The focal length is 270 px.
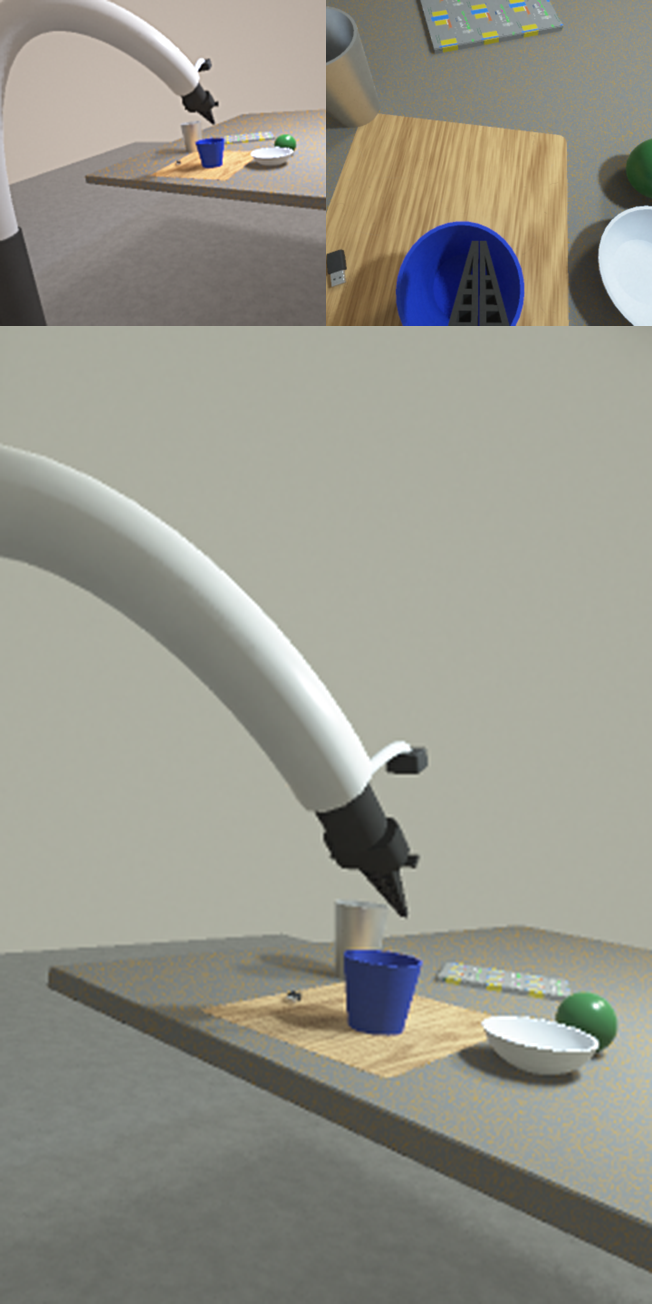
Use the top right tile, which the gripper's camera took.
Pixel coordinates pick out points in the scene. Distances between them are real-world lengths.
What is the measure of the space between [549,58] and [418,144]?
0.23 meters

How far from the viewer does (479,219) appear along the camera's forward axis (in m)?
0.29

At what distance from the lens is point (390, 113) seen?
0.34 meters

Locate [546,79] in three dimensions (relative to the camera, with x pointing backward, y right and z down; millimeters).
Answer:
(-383, 79, -116)

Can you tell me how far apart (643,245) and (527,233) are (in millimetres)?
120

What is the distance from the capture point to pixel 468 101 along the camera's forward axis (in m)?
0.36

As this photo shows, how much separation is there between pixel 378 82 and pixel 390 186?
0.15 m

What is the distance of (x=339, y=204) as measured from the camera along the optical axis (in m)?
0.29

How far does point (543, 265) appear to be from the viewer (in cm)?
28.0

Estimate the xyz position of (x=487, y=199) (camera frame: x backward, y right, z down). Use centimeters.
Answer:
(-30.5, -0.2, 4.1)

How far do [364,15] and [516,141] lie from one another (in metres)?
0.32

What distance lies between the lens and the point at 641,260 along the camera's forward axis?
0.28 m

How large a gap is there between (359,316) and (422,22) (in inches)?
15.67

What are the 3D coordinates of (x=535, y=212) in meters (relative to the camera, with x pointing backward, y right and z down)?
(-0.302, 0.051, 0.054)

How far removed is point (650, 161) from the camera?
0.902 ft

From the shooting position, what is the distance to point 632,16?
446mm

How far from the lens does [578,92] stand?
37.7 centimetres
